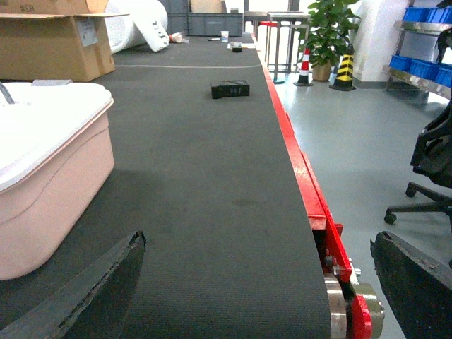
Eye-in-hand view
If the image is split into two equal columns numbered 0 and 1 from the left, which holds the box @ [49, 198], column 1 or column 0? Column 0.
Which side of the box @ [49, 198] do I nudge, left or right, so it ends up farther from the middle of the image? Right.
